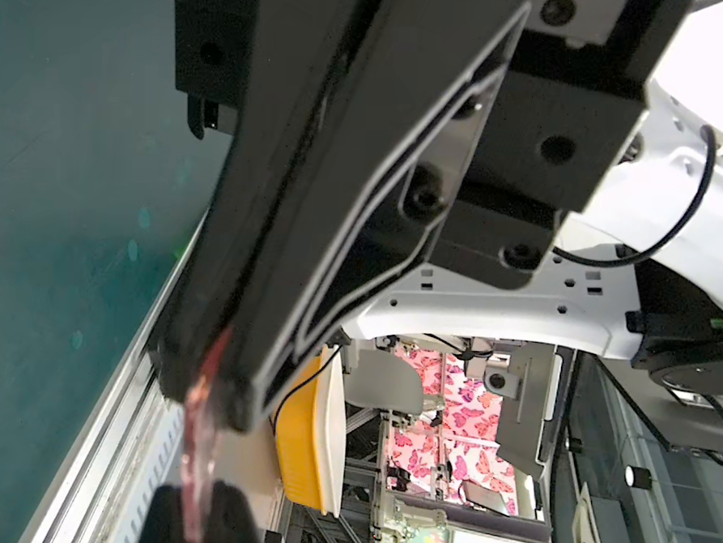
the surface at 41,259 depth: 28 cm.
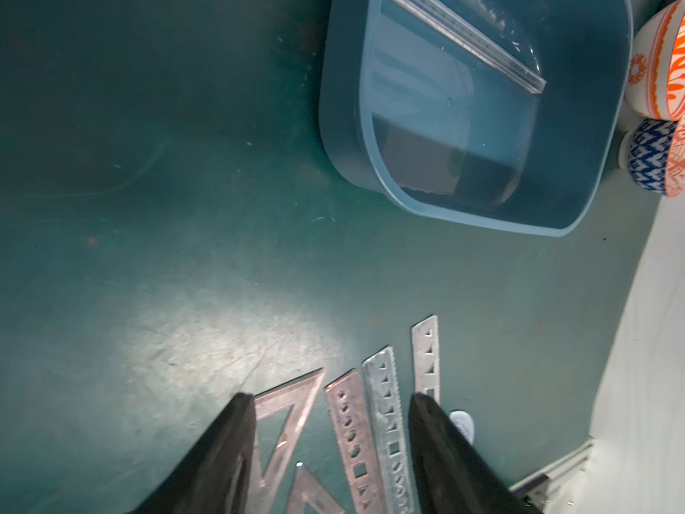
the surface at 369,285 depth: 22 cm.
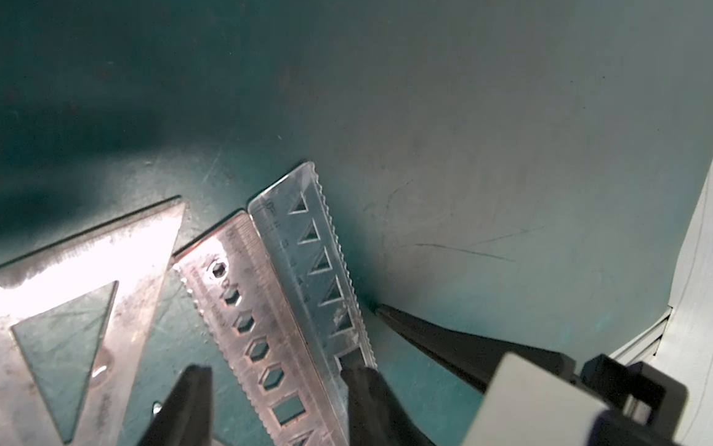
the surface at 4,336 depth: 10 cm.
